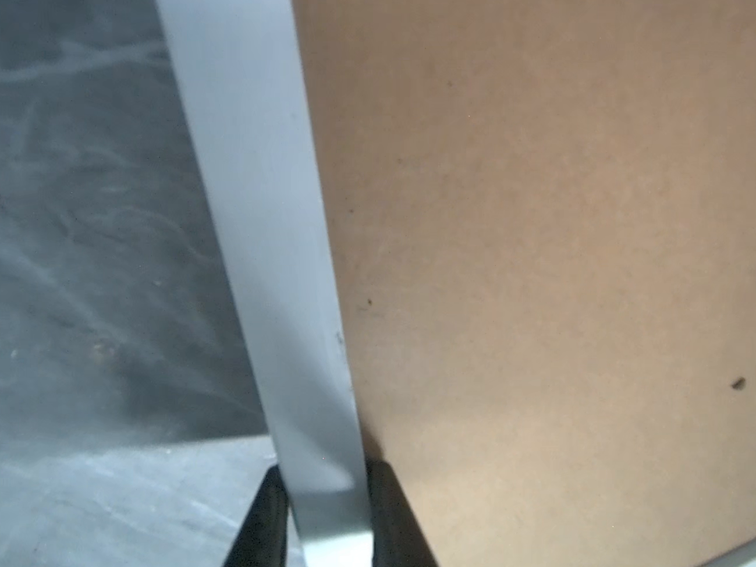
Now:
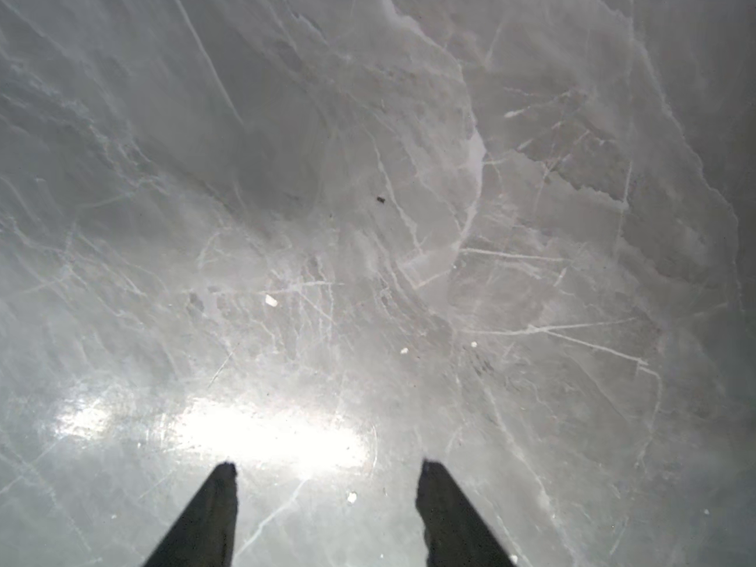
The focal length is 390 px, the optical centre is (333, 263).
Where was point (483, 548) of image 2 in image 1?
on the gripper
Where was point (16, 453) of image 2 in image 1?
out of view
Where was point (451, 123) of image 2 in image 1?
out of view
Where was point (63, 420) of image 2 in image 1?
out of view
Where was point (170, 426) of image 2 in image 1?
out of view
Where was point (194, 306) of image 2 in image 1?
out of view
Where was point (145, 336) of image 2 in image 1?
out of view
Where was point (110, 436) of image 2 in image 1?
out of view
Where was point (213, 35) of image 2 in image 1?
out of view
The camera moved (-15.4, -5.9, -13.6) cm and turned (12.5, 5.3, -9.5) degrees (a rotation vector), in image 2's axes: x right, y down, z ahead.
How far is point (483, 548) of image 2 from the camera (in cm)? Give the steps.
Same point in image 1: it moves with the camera, so can't triangulate
Depth ≈ 7.3 cm
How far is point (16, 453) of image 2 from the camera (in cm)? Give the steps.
Same point in image 1: out of view, so can't triangulate
Depth ≈ 14.7 cm
